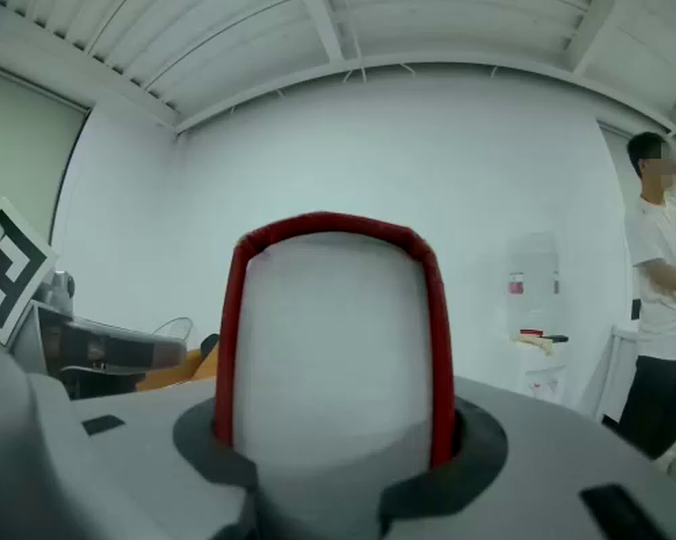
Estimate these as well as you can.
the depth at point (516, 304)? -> 76.1 cm.
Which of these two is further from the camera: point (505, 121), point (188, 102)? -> Point (188, 102).
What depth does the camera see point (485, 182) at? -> 94.8 cm.
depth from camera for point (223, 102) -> 131.6 cm.
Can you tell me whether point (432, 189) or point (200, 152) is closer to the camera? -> Point (432, 189).
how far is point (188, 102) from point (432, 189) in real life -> 220.8 cm.
